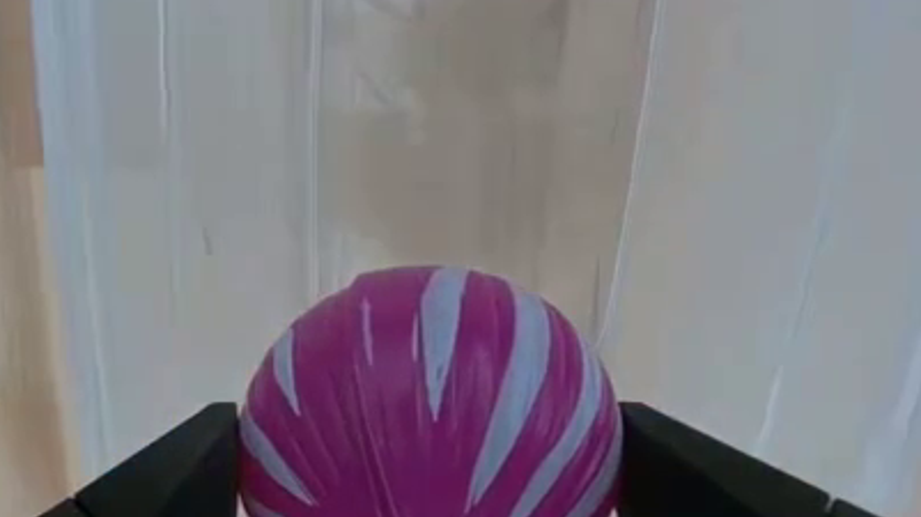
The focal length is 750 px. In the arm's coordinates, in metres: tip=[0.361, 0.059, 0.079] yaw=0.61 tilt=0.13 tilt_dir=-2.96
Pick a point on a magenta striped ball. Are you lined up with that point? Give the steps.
Magenta striped ball: at (432, 414)
Spot straight below the gripper: (445, 434)
Error right in the picture ≈ -0.002 m
Error up in the picture ≈ 0.013 m
Picture right, in the arm's axes = (cos(yaw), sin(yaw)) = (cos(0.61), sin(0.61)) = (0.820, 0.573)
Picture up, in the arm's axes = (-sin(yaw), cos(yaw)) = (-0.573, 0.820)
Move = error right × picture right + error up × picture up = -0.002 × (0.820, 0.573) + 0.013 × (-0.573, 0.820) = (-0.009, 0.010) m
Target = tip + move = (0.361, 0.059) + (-0.009, 0.010) = (0.352, 0.069) m
Distance to move = √((-0.009)² + 0.010²) = 0.013 m
Lined up (within 0.02 m)? 0.013 < 0.02, so yes
